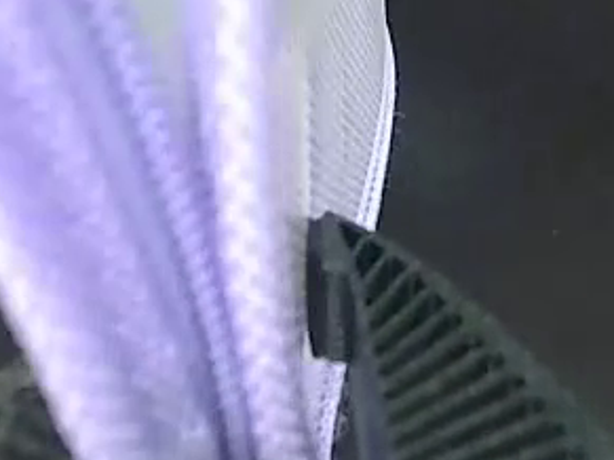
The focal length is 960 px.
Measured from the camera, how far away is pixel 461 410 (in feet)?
0.322

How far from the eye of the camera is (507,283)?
0.293 metres

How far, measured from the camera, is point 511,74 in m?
0.271

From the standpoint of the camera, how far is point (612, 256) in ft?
0.977

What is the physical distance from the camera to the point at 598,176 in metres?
0.287

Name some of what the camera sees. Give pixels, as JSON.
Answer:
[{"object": "pouch", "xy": [171, 26]}]

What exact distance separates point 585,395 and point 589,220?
59mm

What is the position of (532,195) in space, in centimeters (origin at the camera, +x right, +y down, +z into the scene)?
(6.7, -1.0, 28.5)

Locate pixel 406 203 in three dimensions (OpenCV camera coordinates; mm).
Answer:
(29, -8, 277)

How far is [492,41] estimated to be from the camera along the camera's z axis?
266 millimetres

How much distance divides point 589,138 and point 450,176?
0.045 m

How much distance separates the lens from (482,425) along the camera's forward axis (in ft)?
0.316

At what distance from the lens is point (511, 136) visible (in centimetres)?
27.7
